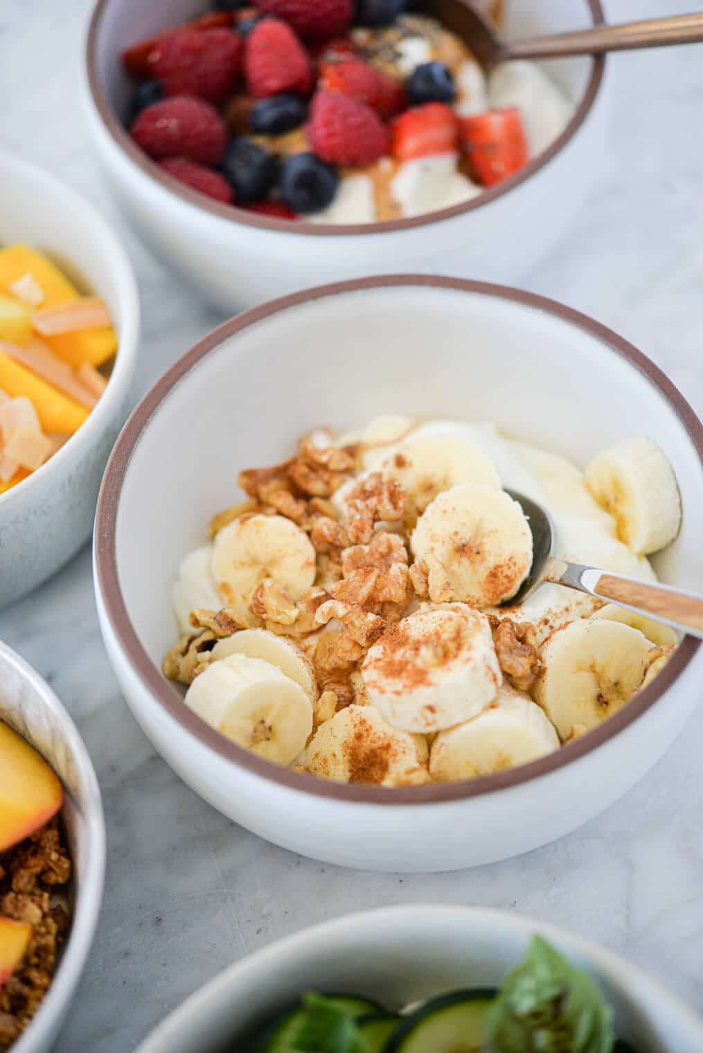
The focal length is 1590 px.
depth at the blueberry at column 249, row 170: 42.3 cm.
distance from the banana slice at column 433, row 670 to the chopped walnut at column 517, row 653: 2.3 cm.
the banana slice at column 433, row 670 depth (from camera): 33.1 cm.
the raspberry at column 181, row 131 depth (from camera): 42.1 cm.
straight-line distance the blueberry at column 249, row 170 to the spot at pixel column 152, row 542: 11.7 cm.
